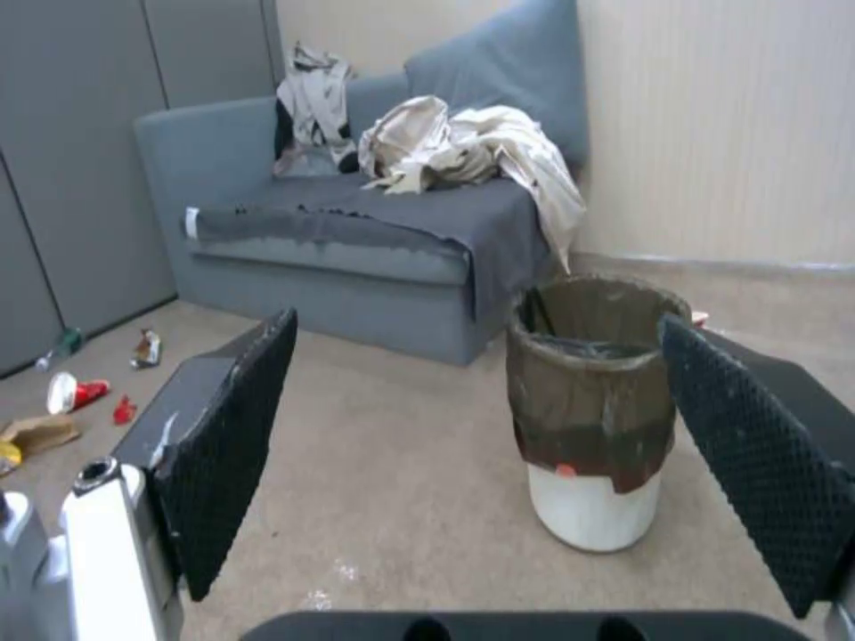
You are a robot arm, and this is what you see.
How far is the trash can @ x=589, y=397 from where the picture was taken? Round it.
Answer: 0.54 metres
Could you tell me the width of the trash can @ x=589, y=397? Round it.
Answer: 0.22 metres
